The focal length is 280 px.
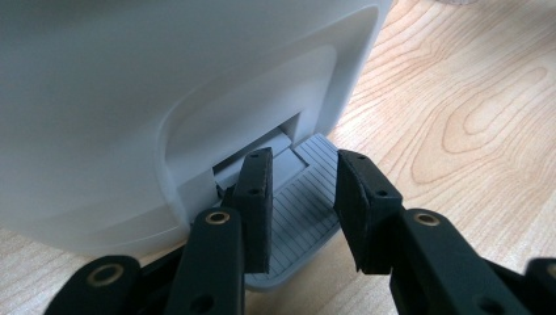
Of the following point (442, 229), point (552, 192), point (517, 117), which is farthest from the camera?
point (517, 117)

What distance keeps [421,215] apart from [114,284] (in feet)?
0.23

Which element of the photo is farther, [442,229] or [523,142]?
[523,142]

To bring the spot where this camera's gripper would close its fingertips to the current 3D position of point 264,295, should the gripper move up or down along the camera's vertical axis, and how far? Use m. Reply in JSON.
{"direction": "down", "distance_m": 0.037}

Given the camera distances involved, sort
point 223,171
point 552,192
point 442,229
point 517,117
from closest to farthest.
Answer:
point 442,229
point 223,171
point 552,192
point 517,117

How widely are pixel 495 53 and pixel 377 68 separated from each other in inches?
3.85

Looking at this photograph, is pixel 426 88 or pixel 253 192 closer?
pixel 253 192

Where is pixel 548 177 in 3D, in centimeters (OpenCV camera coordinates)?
(13.8, 1.1, 14.3)

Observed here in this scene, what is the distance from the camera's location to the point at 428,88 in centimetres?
17.5

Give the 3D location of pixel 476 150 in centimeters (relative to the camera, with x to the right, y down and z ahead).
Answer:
(10.6, -0.4, 14.9)

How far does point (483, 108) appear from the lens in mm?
169

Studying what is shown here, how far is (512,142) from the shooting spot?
15.4cm

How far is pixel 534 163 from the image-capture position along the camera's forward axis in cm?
14.7

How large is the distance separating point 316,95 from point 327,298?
73 millimetres

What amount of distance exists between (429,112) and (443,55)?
0.06 m

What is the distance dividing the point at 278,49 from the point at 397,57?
16.1 cm

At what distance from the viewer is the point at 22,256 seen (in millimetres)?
103

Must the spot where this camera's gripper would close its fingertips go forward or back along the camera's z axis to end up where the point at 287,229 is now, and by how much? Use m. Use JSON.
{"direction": "back", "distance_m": 0.019}

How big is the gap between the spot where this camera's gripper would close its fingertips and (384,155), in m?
0.05

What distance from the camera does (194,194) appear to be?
0.281ft

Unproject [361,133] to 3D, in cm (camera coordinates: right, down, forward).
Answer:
(4.5, -1.2, 14.9)

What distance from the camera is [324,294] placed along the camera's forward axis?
10.4 cm

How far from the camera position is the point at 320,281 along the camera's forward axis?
0.11 m

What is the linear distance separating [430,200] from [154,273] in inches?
4.67

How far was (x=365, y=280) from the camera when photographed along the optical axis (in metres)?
0.11

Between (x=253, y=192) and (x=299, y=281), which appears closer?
(x=253, y=192)

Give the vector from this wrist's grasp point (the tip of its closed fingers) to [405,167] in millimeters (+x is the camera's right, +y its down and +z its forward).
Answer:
(53, -2, 27)
